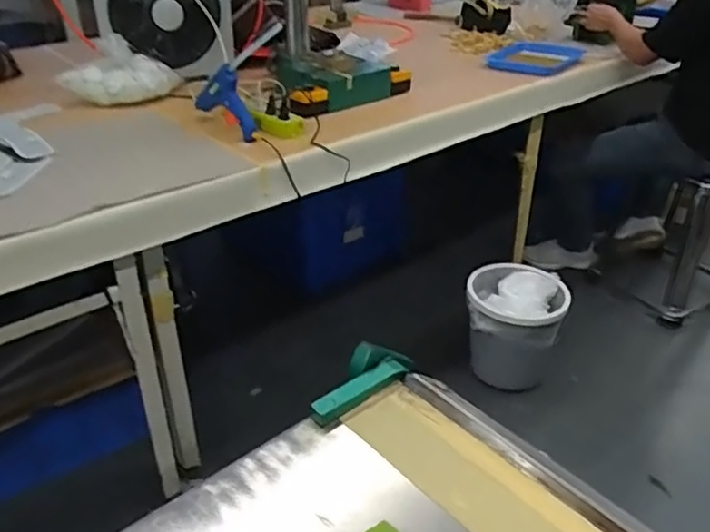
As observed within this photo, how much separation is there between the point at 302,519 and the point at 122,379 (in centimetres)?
119.8

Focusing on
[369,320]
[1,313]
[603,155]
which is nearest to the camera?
[1,313]

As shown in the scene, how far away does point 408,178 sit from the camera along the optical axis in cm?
222.5

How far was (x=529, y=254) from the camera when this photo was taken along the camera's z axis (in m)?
2.339

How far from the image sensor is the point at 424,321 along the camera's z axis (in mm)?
2003

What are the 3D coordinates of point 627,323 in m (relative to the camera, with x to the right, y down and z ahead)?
(0.853, 0.180, 1.975)

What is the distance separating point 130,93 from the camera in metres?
1.468

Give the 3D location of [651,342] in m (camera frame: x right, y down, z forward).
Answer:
(0.937, 0.242, 1.996)

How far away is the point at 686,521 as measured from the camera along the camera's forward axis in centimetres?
148.9

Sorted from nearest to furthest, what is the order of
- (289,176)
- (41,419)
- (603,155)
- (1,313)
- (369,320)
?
(1,313)
(289,176)
(41,419)
(369,320)
(603,155)

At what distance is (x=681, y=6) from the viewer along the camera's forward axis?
1.762 metres

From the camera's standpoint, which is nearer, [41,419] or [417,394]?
[417,394]

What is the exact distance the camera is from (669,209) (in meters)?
2.259

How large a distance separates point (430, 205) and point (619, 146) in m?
0.670

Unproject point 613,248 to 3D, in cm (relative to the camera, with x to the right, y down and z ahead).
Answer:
(98.4, -6.7, 240.7)

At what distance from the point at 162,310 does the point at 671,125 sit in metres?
1.733

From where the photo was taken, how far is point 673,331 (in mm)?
2097

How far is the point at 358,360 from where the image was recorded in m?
0.487

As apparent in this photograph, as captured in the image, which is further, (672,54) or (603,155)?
(603,155)

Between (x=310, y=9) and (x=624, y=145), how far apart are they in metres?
1.180

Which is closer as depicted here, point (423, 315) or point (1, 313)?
point (1, 313)

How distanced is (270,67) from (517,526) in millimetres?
1570

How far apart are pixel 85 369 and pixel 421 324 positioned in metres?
0.994
